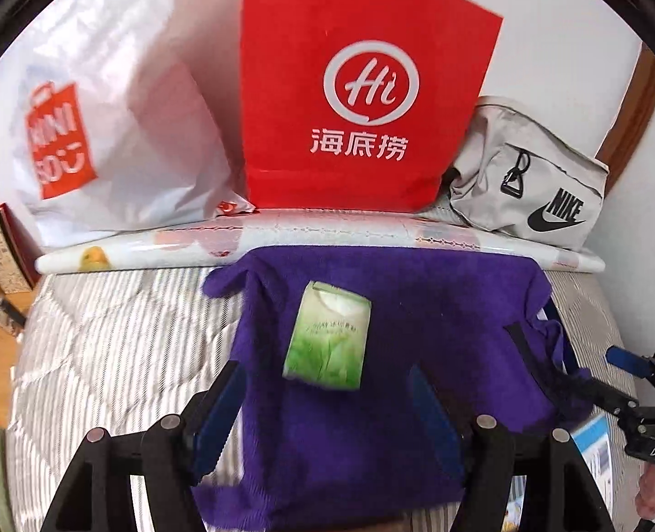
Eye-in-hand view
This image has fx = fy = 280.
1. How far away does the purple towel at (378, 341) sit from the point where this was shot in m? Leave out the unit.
0.226
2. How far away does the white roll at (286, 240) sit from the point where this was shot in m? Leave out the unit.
0.237
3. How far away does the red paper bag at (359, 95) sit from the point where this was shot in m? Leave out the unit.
0.215
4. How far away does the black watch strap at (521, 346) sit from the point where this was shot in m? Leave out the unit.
0.241
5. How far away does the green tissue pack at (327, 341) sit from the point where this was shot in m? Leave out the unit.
0.191
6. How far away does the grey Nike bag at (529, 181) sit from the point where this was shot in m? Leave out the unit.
0.279
